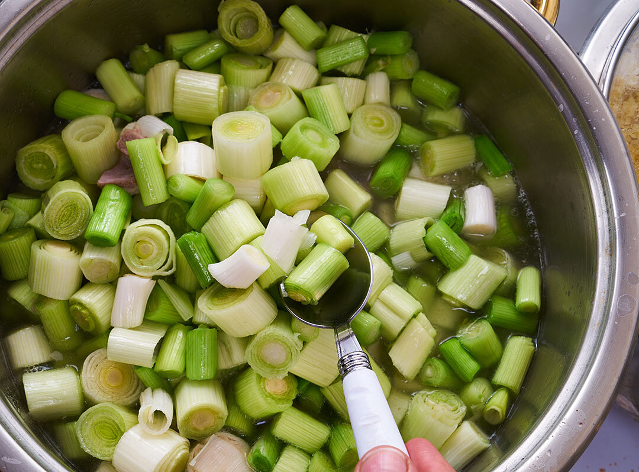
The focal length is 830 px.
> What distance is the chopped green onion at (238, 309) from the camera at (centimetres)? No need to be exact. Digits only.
37
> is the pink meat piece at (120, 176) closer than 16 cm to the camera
no
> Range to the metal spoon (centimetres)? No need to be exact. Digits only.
37
